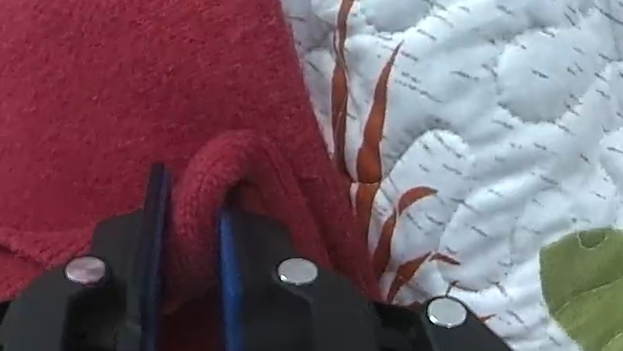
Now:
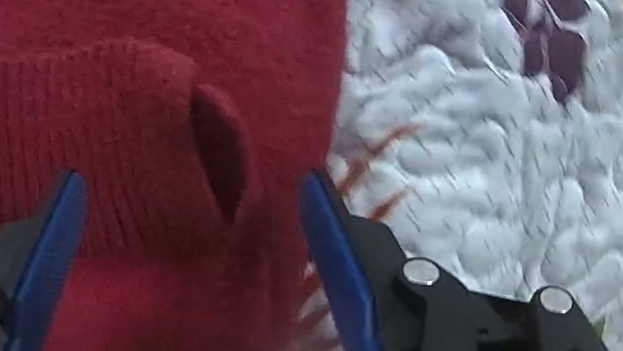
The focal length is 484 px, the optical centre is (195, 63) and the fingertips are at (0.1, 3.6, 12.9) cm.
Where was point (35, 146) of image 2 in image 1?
[73, 182]
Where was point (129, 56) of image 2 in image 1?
[96, 66]
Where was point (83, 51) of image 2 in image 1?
[71, 82]
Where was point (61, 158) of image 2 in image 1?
[92, 182]
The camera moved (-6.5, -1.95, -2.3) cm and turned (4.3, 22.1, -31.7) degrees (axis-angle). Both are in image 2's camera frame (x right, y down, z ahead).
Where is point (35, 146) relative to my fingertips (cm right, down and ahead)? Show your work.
Match in image 1: (73, 182)
Lens distortion: small
Without the rotation = (73, 182) rotated by (-4.3, -22.1, 31.7) degrees = (-227, 89)
Disparity in x = -227 - 35 = -262 px
Pixels from centre = -227 - 195 = -422 px
Depth = (focal length · move right - pixels from centre · move ahead) / disparity = (484 · (-6.5) - (-422) · (-2.3)) / (-262) = (-3146 - 970.6) / (-262) = -4116.6 / (-262) = 15.7 cm
Right of the camera ≈ -5.5 cm
Down from the camera ≈ 2.8 cm
From the fingertips = (right, down, depth) - fingertips = (-5.5, 2.8, 15.7) - (0.1, 3.6, 12.9) = (-5.6, -0.8, 2.8) cm
If I closed now, would that point be between the fingertips? no
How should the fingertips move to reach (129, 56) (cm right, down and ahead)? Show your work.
Match in image 1: (96, 66)
Lens distortion: small
Without the rotation = (96, 66) rotated by (-4.3, -22.1, 31.7) degrees = (-110, -14)
Disparity in x = -110 - 129 = -239 px
Pixels from centre = -110 - 195 = -305 px
Depth = (focal length · move right - pixels from centre · move ahead) / disparity = (484 · (-6.5) - (-305) · (-2.3)) / (-239) = (-3146 - 701.5) / (-239) = -3847.5 / (-239) = 16.1 cm
Right of the camera = (x - centre x) · depth / focal length = (129 - 195) · 16.1 / 484 = -2.2 cm
Down from the camera = (y - centre y) · depth / focal length = (56 - 63) · 16.1 / 484 = -0.2 cm
From the fingertips = (right, down, depth) - fingertips = (-2.2, -0.2, 16.1) - (0.1, 3.6, 12.9) = (-2.3, -3.8, 3.2) cm
If I closed now, would that point be between the fingertips? no
